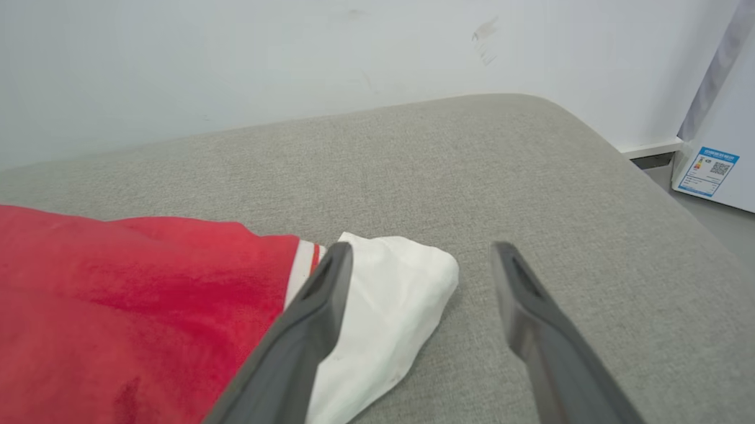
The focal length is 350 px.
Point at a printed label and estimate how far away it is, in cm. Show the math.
Pixel: (706, 173)
Endpoints: (695, 192), (720, 152)
Apparent size = sqrt((720 - 695)**2 + (192 - 152)**2) = 47 px
Real size ~ 9.2 cm
Depth = focal length * real size / apparent size = 350 * 9.2 / 47 = 68.5 cm
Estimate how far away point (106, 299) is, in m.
0.179
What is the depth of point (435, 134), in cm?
36.5
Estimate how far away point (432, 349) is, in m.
0.199
